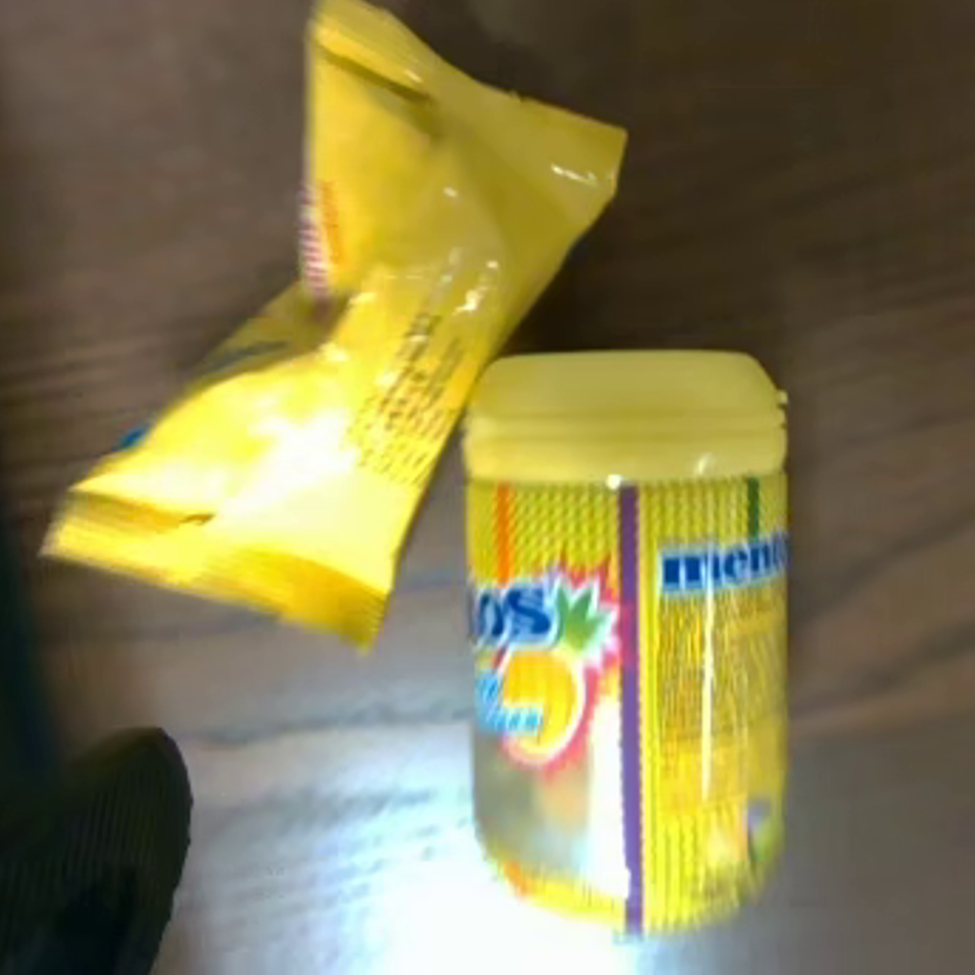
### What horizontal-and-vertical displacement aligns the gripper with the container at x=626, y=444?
right 3 millimetres; up 15 millimetres

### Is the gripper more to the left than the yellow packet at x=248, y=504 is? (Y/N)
N

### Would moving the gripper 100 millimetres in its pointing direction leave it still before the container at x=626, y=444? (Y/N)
N

